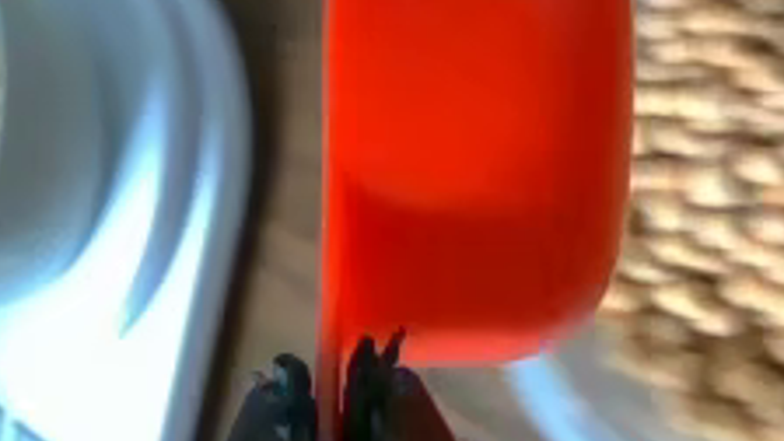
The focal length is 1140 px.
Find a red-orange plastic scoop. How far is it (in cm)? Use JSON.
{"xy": [481, 8], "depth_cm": 10.5}
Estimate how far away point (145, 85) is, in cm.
33.1
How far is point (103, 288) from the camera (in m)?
0.332
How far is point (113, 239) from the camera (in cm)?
32.9
